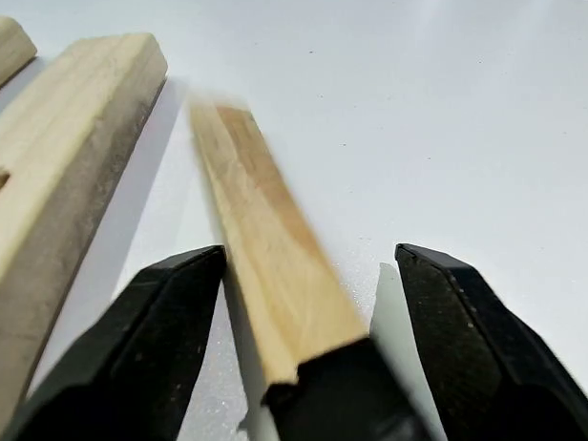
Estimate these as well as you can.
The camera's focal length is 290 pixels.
1. I want to know how far pixel [246, 391] is from the camera. Report lengths in cm. Tell me briefly.
Around 8.3cm.
2. Which has more distance from the camera: pixel [316, 156] or pixel [30, 338]? Tell me briefly.
Looks like pixel [316, 156].
3. How far is pixel [577, 346] from me, looking through this camera, in cm? Tell me briefly.
It's 8.8cm away.
4. Say whether pixel [394, 277] is located less than 20cm from the camera that shot this. True or false?
true
5. What is the true 3D distance from pixel [577, 346] to pixel [30, 338], in cm? Tell me briefly.
Roughly 16.9cm.
6. Estimate the camera's range to pixel [200, 330]. Report lengths in cm. Tell me briefly.
Somewhere near 8.0cm.
7. Pixel [581, 306] is less than 16cm from camera, true? True or false?
true
